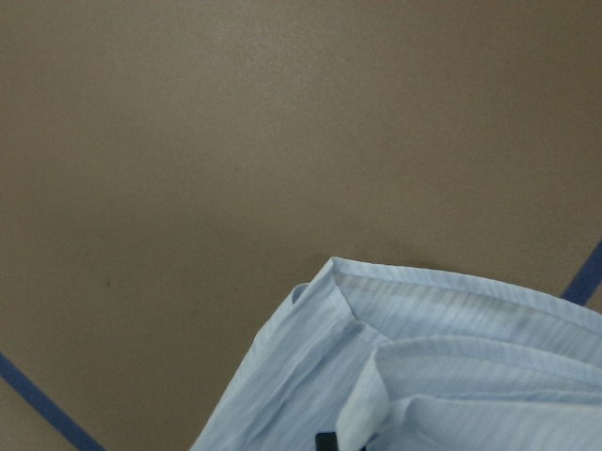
Could you tell me how far apart the spot at 305,56 and the spot at 420,337 really are?
(1) 15.0 cm
(2) 10.1 cm
Answer:
(1) 15.0 cm
Could you tell me how far apart the spot at 18,246 and the spot at 116,323 really are?
(1) 4.4 cm
(2) 12.8 cm
(3) 21.7 cm
(4) 7.5 cm
Answer:
(4) 7.5 cm
Could you tell me how far apart the spot at 575,103 and the spot at 97,78 really are?
(1) 24.5 cm
(2) 34.4 cm
Answer:
(1) 24.5 cm
Estimate the distance between the camera and the spot at 18,246.
(1) 34.6 cm
(2) 17.3 cm
(3) 24.5 cm
(4) 48.9 cm
Answer:
(3) 24.5 cm
